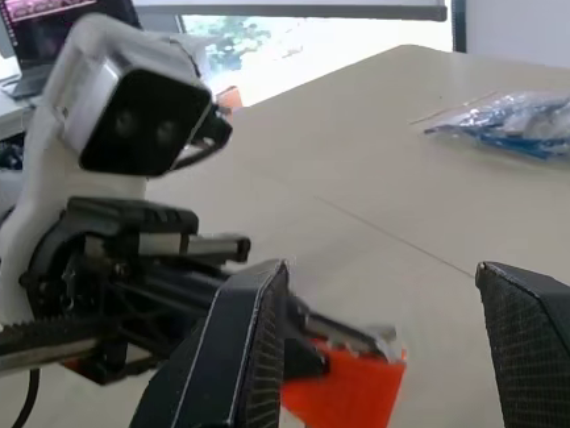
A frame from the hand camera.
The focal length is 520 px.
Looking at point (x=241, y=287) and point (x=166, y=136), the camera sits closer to point (x=241, y=287).
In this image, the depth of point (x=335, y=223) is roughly 49.4 cm.
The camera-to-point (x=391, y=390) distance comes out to 13.3 cm.
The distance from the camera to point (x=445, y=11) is 101.6 cm.
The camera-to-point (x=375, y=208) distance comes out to 50.0 cm.
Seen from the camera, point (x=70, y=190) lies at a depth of 19.4 cm.
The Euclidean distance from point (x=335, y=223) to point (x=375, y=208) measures 4.2 cm.
